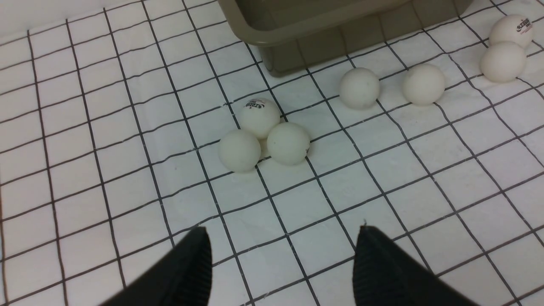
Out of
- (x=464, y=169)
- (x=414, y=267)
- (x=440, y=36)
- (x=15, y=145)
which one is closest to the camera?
(x=414, y=267)

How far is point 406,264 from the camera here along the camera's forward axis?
0.297 feet

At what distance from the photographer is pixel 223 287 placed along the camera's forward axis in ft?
1.03

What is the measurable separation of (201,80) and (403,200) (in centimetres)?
24.6

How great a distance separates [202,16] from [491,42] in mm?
329

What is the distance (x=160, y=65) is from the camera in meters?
0.44

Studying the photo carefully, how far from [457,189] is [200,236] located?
304mm

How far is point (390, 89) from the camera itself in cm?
40.5

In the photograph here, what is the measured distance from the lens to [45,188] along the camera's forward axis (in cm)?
36.8

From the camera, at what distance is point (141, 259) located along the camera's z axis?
331 mm

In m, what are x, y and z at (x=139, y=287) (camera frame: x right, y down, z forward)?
(-0.028, 0.027, 0.082)

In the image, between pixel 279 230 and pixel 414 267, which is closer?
pixel 414 267

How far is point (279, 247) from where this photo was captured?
1.079 ft

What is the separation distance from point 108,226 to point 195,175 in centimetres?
8.8

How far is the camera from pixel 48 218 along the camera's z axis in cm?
35.3

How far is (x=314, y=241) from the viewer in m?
0.33

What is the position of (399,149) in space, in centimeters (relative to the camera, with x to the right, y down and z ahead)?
(12.1, -0.8, 36.9)

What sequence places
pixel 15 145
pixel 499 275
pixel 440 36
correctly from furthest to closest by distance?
1. pixel 440 36
2. pixel 15 145
3. pixel 499 275

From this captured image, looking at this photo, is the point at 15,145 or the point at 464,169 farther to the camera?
the point at 15,145

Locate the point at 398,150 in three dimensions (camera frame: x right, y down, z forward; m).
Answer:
(0.119, -0.007, 0.368)

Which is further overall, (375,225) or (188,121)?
(188,121)

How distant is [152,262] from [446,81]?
340mm

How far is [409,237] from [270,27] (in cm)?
28.2
